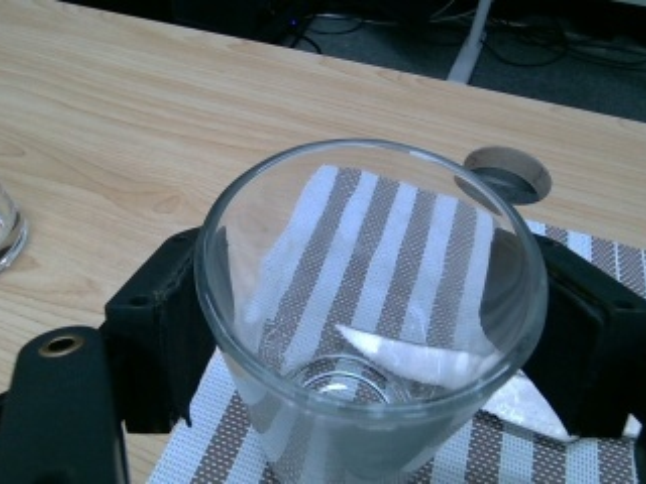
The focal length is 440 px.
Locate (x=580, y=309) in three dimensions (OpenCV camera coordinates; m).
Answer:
(0.043, 0.011, 0.072)

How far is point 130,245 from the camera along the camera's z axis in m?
0.219

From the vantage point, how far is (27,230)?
8.72 inches

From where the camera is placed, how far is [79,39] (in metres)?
0.347

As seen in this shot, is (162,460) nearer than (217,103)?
Yes

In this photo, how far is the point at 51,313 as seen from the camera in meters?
0.194

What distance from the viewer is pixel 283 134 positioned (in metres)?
0.275

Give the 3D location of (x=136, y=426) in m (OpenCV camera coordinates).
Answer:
(-0.032, 0.032, 0.074)

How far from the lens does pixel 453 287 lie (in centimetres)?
9.8

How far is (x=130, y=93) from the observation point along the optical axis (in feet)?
0.988

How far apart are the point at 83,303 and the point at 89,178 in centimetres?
8.5

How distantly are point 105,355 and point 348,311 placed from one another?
0.080 metres

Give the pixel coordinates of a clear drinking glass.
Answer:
(368,303)

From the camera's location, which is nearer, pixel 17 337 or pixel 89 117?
pixel 17 337

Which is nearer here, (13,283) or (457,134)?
(13,283)

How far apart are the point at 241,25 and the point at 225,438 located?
4.738 feet

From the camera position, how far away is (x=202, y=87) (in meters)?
0.306
